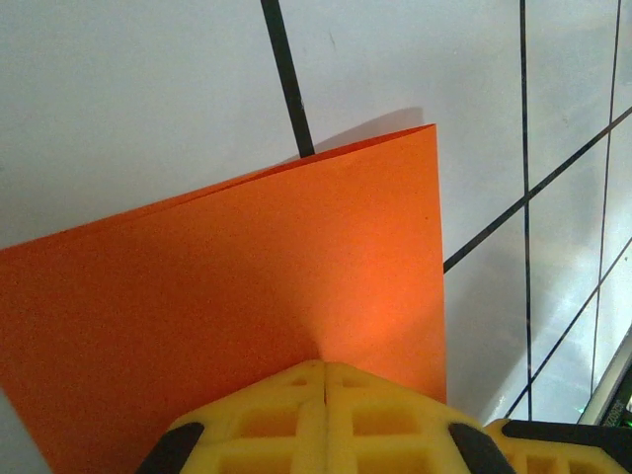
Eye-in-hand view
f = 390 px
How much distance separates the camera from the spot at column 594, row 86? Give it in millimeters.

Roughly 181 mm.

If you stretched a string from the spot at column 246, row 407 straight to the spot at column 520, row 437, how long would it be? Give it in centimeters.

The distance is about 9.6 cm.

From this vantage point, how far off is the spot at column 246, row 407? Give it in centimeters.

I'd estimate 7.0 cm.

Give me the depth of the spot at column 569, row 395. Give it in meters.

The camera is 0.247 m from the spot at column 569, row 395.

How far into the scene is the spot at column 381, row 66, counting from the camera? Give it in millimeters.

It's 90 mm away.

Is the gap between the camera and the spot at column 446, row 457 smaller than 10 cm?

yep

